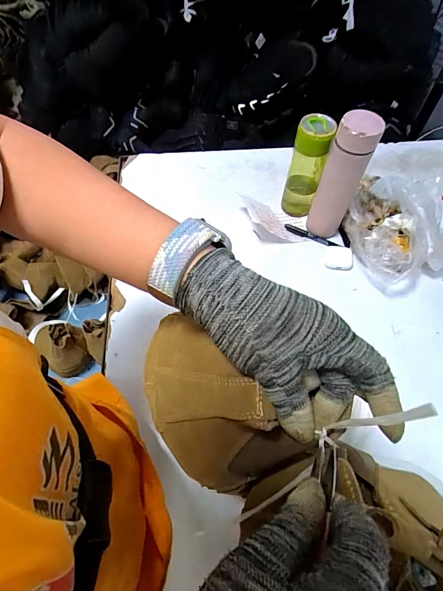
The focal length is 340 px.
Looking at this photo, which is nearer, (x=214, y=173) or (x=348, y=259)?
(x=348, y=259)

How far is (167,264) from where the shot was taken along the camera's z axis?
223mm

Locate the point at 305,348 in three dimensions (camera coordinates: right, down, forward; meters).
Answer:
(0.053, 0.034, 0.214)

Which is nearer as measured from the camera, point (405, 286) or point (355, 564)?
point (355, 564)

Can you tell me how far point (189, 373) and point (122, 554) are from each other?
0.544 ft

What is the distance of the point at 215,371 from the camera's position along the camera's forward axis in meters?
0.243

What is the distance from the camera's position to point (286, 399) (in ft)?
0.686

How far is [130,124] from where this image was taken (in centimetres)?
148.3

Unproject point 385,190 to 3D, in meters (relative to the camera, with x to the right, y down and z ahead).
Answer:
(0.320, -0.205, 0.669)

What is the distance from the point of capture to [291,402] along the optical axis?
0.211m

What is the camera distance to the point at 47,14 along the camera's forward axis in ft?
4.928

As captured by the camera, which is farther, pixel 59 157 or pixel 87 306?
pixel 87 306

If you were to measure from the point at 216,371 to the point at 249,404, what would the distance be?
0.118ft

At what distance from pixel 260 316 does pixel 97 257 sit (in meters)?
0.132

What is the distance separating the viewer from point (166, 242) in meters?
0.223

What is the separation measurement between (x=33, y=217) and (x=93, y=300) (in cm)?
136.3

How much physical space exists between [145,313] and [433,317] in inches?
20.48

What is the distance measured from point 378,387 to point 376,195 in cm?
57.5

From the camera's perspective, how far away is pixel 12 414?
0.187 m

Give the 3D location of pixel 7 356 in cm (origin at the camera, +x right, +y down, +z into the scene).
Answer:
(-12.3, 3.5, 19.4)

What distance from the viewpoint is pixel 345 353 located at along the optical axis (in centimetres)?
21.4

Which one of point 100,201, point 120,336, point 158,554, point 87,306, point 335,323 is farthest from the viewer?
point 87,306

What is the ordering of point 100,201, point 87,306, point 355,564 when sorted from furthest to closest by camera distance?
1. point 87,306
2. point 100,201
3. point 355,564
